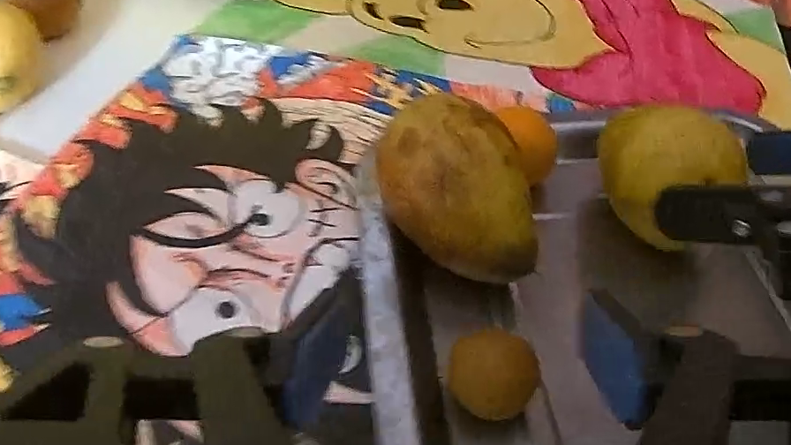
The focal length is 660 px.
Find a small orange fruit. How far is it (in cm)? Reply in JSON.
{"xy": [493, 373], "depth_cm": 17.4}
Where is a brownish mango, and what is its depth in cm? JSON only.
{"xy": [455, 197], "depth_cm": 20.9}
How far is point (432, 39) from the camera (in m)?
0.372
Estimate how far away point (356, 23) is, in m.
0.379
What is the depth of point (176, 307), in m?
0.196
